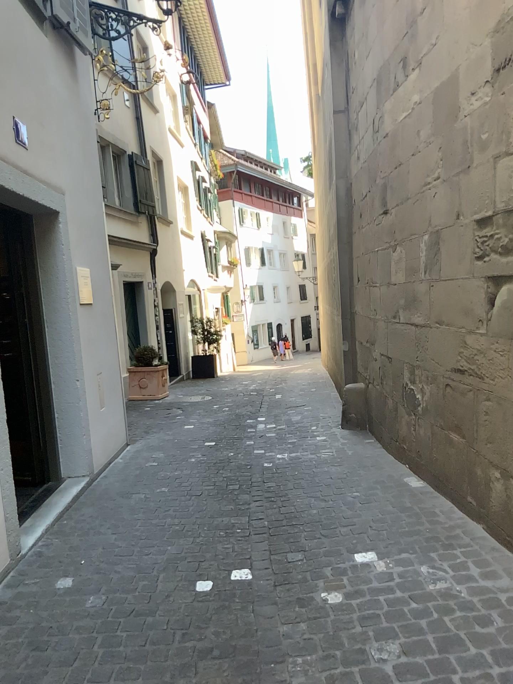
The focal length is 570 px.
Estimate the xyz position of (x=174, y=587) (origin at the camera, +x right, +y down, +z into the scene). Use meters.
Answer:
(-0.40, 1.18, 2.71)

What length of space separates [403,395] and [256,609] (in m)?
2.27

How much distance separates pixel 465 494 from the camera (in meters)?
3.22

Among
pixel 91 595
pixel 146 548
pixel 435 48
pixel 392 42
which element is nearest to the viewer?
pixel 91 595

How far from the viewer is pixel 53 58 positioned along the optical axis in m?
4.40

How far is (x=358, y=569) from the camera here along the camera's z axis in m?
2.75

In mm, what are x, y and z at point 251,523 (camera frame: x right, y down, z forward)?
(-39, 1119, 3471)

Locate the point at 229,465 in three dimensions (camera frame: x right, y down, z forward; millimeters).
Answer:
(-232, 1044, 4762)

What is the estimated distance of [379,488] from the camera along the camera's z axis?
3.89 metres

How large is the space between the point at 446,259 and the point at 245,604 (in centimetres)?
220

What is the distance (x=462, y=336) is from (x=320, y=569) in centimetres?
149

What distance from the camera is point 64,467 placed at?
4.42 metres

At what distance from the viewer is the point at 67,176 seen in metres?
4.43

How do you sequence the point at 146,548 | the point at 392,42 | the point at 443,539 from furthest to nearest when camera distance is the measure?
the point at 392,42
the point at 146,548
the point at 443,539

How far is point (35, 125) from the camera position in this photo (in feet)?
12.7

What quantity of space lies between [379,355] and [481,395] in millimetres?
1957

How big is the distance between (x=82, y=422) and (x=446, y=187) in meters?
3.15

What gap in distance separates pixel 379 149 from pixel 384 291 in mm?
1154

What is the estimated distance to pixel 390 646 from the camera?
2.14 meters

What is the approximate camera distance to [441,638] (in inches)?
84.6

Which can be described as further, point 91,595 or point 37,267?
point 37,267

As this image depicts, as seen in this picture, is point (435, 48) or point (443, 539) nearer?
point (443, 539)
